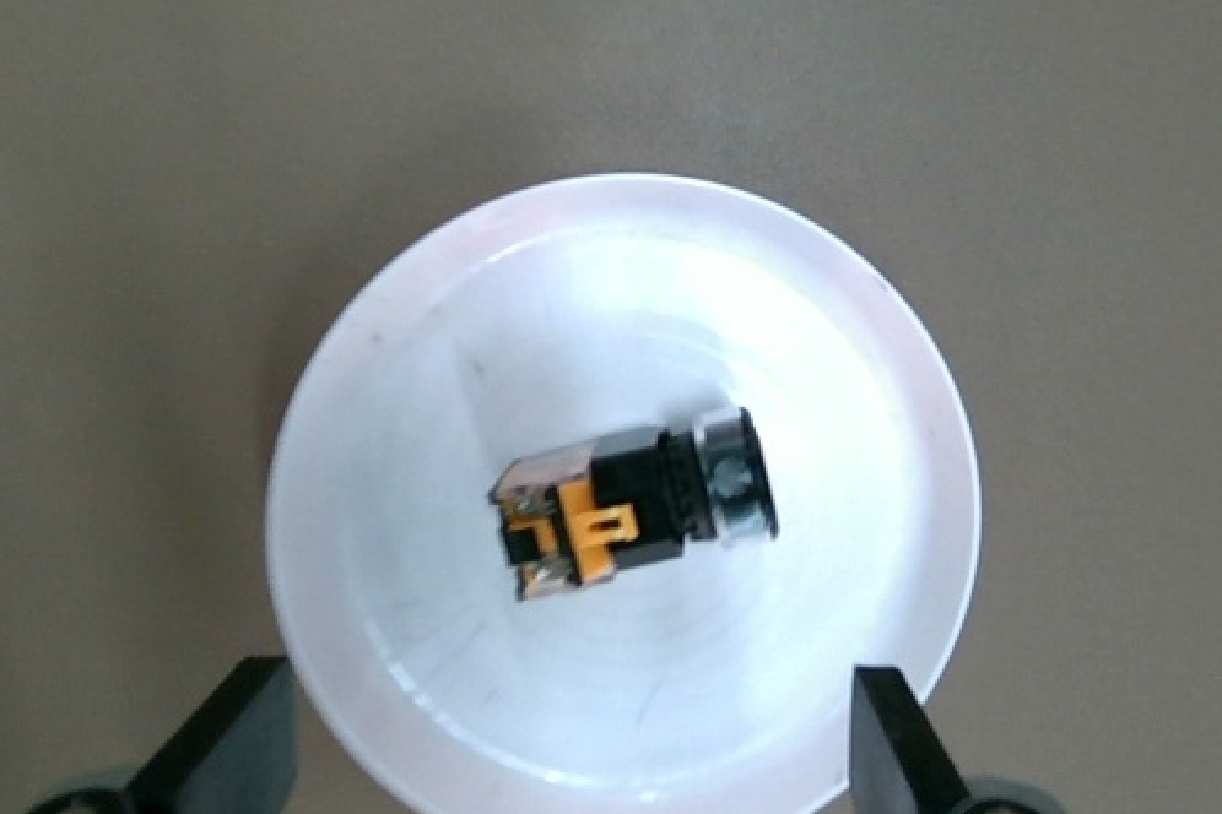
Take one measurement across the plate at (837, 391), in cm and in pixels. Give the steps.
Physical size ≈ 18.8 cm
Edge pixels: (382, 786), (856, 256)
Size in pixels = √((856 - 382)² + (786 - 256)²) = 711 px
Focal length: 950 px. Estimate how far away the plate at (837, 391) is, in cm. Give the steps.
Depth = focal length · physical size / size in pixels = 950 · 18.8 / 711 = 25.1 cm
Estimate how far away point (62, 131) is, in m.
0.248
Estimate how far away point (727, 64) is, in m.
0.260
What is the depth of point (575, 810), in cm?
26.2
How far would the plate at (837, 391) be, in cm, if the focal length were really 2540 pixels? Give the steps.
Depth = focal length · physical size / size in pixels = 2540 · 18.8 / 711 = 67.2 cm
